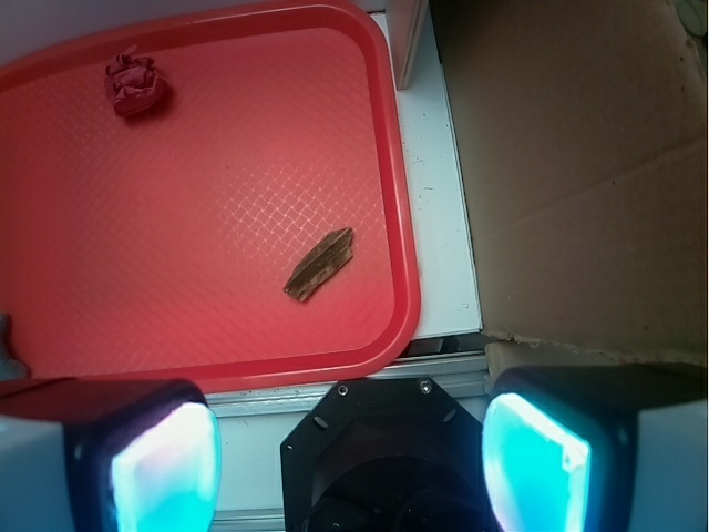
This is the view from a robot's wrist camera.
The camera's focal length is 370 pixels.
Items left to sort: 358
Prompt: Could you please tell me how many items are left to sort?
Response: 358 items

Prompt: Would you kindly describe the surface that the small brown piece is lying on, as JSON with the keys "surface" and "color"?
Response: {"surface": "textured tray", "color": "red"}

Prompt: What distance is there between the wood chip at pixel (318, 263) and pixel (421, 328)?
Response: 9.7 cm

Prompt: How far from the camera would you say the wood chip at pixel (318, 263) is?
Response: 29.0 cm

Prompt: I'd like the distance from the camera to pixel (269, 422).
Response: 28.2 cm

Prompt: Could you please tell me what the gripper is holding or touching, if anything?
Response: Nothing; the gripper is empty.

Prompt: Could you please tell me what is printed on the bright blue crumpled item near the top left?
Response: The crumpled item near the top left is dark red or pink rather than bright blue, and no print is visible on it.

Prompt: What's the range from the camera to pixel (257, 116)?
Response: 30.5 cm

